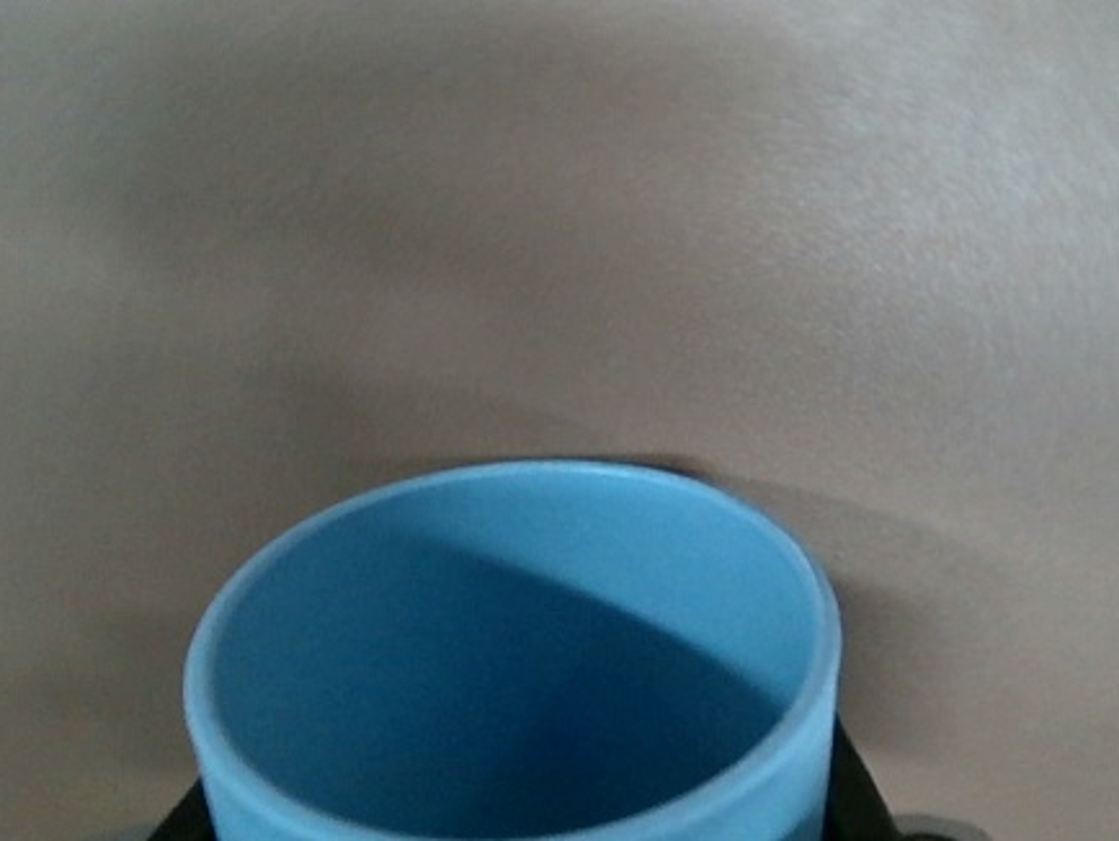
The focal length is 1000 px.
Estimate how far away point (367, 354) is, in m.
0.153
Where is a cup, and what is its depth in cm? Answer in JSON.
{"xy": [511, 708], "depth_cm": 15.7}
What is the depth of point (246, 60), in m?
0.142
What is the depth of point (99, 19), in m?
0.142
